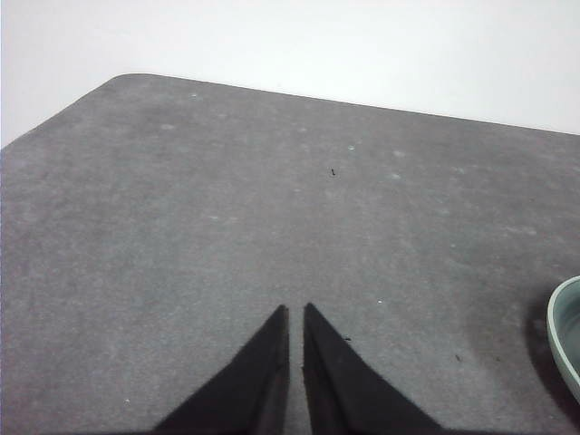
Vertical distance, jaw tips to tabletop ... 12 cm
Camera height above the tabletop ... 21 cm
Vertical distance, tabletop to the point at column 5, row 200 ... 0 cm
